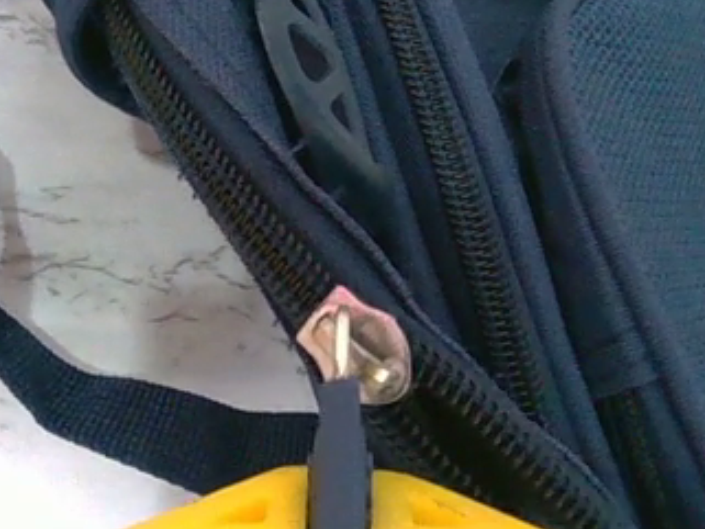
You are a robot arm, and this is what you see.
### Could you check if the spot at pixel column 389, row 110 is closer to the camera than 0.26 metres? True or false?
True.

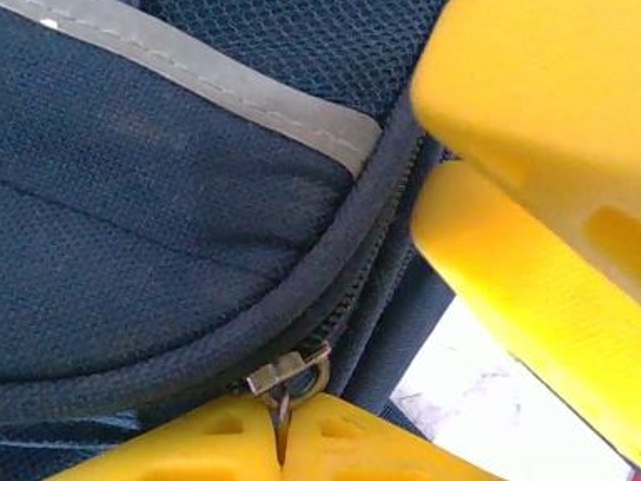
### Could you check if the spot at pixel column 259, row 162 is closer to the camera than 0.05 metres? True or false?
False.

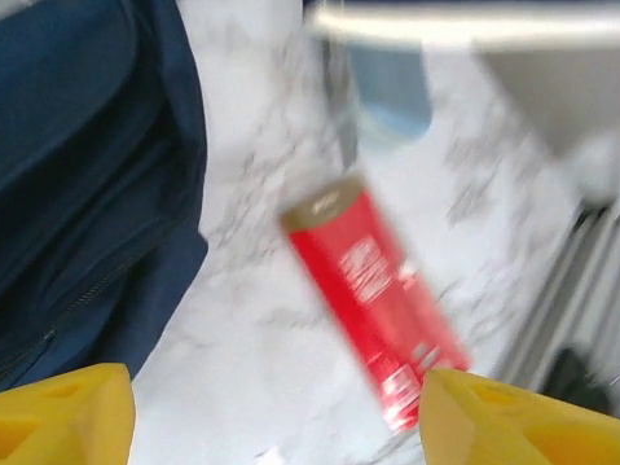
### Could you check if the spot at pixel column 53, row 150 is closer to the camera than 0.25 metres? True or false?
True.

